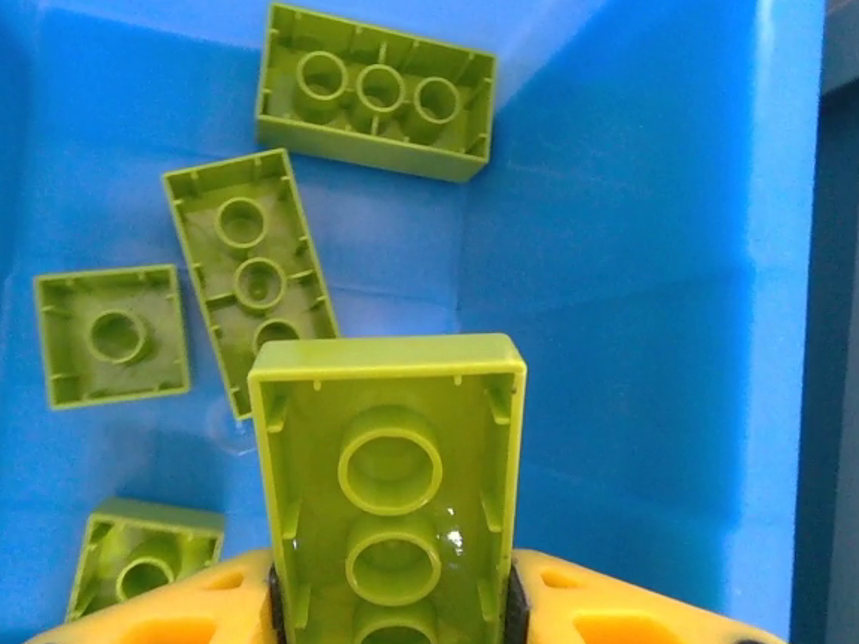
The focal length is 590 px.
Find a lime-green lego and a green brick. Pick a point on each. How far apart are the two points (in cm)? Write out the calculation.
Lime-green lego: at (389, 437), depth: about 7.8 cm
Green brick: at (111, 322), depth: about 14.4 cm
Gap in the image plane: about 7.1 cm
Depth gap = 14.4 - 7.8 = 6.6 cm
Straight-line distance = sqrt(gap in the image plane^2 + depth gap^2) = sqrt(7.1^2 + 6.6^2) = 9.7 cm
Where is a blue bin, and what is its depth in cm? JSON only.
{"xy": [628, 235], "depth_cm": 10.5}
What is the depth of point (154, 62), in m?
0.162
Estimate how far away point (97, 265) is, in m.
0.159
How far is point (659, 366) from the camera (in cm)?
9.4
